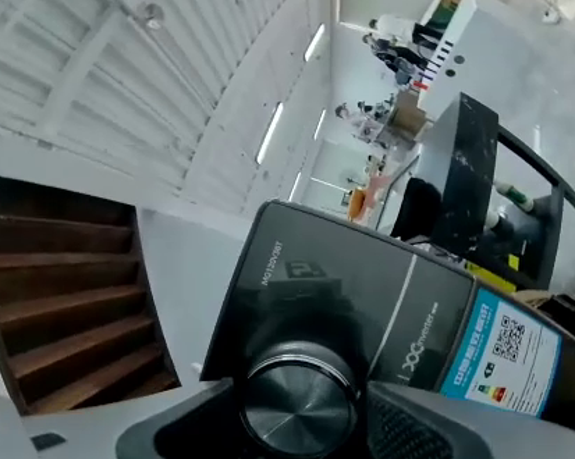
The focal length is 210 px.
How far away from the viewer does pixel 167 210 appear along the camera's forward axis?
188.0 centimetres

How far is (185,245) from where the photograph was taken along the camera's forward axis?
5.898 ft

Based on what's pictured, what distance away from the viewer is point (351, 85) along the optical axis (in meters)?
4.27

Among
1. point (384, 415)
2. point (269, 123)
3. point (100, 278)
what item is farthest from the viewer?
point (269, 123)

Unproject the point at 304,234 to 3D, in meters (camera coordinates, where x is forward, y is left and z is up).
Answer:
(0.113, -0.009, -0.002)

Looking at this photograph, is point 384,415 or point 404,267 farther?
point 404,267

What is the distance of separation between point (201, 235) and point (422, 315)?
6.250 ft

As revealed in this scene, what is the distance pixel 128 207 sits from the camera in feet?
5.51

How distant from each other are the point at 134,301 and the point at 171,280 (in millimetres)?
393

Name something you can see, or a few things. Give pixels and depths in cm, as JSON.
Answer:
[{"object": "dark control panel", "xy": [410, 319], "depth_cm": 9.0}]

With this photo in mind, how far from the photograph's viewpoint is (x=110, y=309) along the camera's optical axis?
1.19m

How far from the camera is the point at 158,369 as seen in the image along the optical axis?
1321 millimetres

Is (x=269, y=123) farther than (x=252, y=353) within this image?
Yes

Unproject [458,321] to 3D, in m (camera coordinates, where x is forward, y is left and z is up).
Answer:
(0.087, -0.094, -0.046)

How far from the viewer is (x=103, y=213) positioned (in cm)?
143.7

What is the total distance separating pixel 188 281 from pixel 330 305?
1898 mm

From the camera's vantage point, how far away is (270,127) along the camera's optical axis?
12.108 ft

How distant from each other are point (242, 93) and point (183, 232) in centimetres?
215.2
